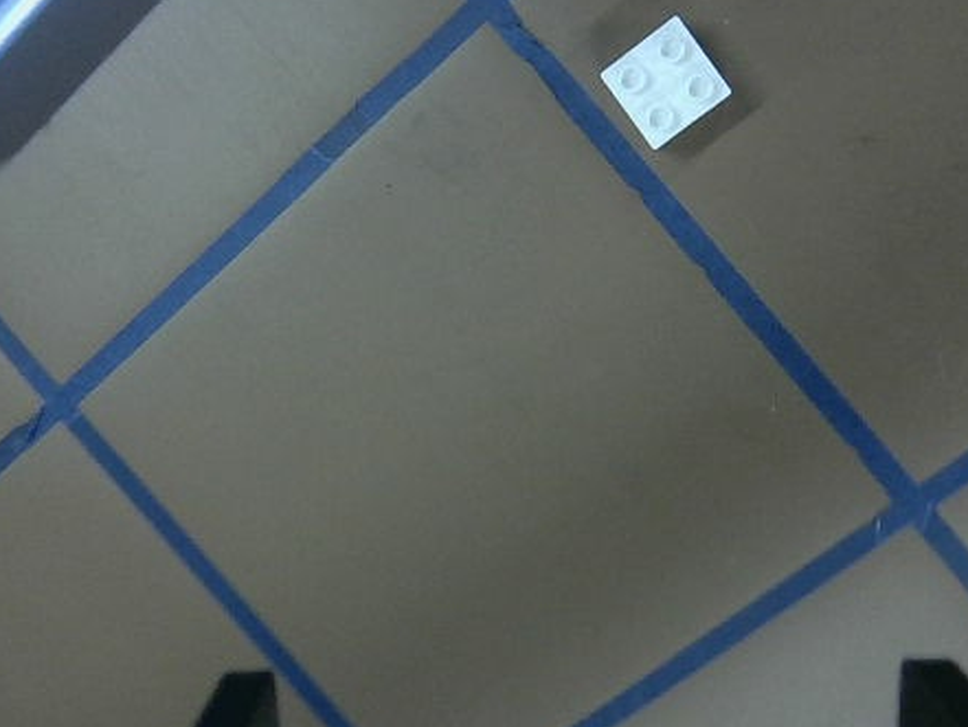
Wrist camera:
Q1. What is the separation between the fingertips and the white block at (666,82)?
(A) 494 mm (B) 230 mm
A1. (B)

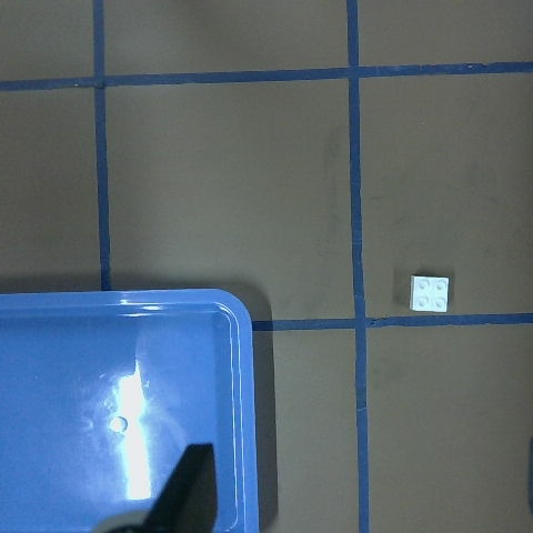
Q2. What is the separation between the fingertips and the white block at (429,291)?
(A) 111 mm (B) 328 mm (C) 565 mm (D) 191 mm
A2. (B)

